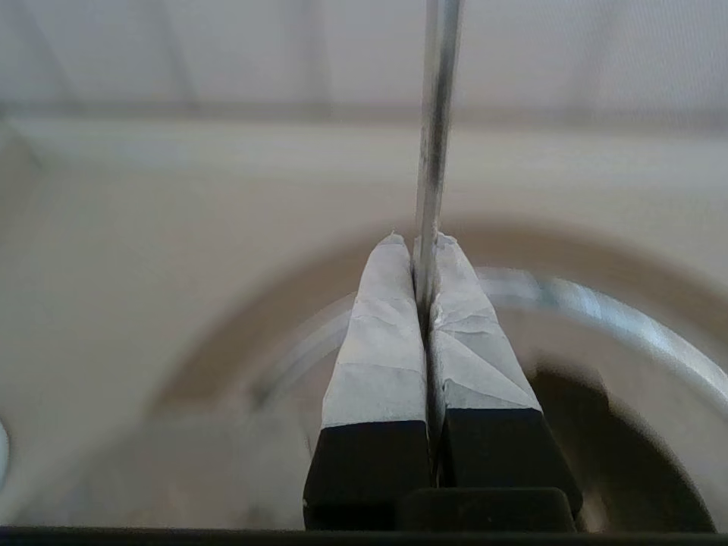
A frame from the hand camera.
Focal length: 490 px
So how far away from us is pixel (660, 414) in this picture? It's roughly 19.6 cm from the lens.
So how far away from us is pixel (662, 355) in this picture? It's roughly 21.2 cm from the lens.
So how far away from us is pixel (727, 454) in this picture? It's roughly 18.5 cm from the lens.
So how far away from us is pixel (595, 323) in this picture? It's roughly 22.6 cm from the lens.
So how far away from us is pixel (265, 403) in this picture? It's roughly 19.8 cm from the lens.
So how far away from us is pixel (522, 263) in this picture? It's roughly 24.3 cm from the lens.
